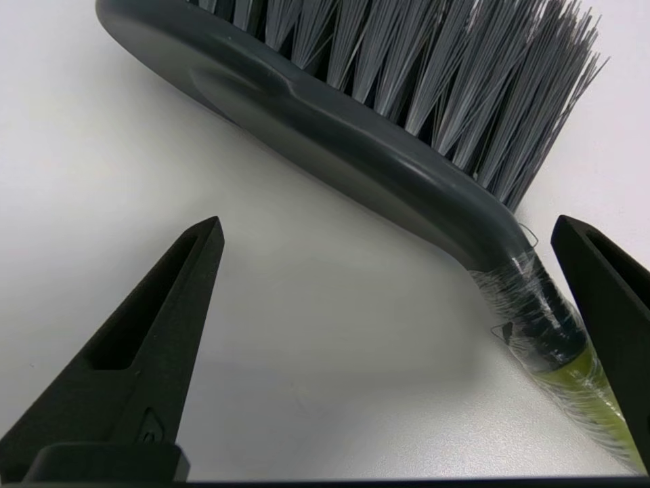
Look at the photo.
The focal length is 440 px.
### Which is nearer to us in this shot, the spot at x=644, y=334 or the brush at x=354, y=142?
The spot at x=644, y=334

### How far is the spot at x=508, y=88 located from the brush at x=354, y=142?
4.8 cm

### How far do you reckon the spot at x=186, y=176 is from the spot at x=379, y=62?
8.0 cm

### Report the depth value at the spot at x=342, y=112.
10.6 cm

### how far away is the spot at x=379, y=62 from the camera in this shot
10.9 cm

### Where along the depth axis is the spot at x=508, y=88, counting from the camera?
11.7 cm

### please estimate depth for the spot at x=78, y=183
15.6 cm

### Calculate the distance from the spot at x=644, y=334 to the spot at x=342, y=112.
8.0 cm

